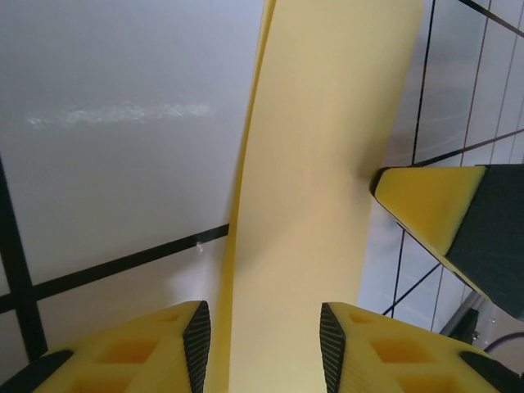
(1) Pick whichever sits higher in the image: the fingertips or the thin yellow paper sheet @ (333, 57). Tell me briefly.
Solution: In the image, the thin yellow paper sheet @ (333, 57) appears higher than the fingertips.
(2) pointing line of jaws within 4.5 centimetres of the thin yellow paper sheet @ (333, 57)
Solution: No
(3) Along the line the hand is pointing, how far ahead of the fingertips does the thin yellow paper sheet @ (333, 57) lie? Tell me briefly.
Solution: 6.8 centimetres or so.
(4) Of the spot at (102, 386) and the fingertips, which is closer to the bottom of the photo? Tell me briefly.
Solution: The spot at (102, 386) is nearer the bottom of the photo than the fingertips.
